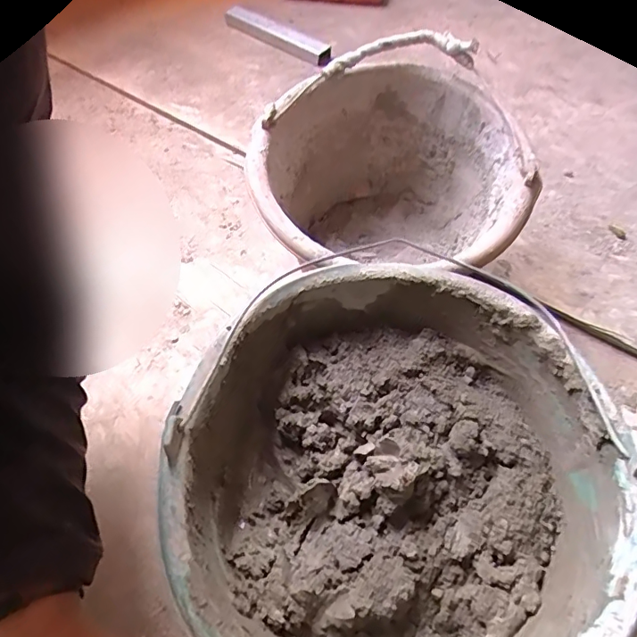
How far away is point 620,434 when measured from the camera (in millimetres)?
285

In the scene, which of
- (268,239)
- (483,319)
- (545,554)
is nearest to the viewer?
(545,554)

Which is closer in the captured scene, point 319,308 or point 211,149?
point 319,308

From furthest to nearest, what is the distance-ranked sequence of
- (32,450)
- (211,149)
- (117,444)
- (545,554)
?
(211,149), (117,444), (545,554), (32,450)

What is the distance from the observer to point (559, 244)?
59.7 cm

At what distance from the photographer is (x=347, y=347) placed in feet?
1.23

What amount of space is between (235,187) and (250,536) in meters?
0.47

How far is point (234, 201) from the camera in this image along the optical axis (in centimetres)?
65.0

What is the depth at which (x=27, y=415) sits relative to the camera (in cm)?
28.6

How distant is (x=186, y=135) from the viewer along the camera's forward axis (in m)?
0.73

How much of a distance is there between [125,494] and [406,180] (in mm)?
427

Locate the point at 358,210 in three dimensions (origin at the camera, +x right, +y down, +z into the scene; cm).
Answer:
(4.6, -12.6, 58.4)

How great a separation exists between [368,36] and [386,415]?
80.6cm

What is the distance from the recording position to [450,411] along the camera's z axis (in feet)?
1.12

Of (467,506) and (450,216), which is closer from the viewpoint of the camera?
(467,506)

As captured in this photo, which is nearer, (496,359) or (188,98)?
(496,359)

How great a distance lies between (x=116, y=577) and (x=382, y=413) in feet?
0.84

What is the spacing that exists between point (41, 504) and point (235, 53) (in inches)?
31.87

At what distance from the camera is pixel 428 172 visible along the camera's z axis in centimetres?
55.1

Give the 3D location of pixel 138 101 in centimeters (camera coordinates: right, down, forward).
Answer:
(-27.9, -33.8, 77.9)

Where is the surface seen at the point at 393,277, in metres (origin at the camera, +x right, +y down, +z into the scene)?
(0.054, -0.030, 0.357)

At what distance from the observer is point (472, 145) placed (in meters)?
0.49

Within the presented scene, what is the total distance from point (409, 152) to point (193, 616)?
46.8 cm
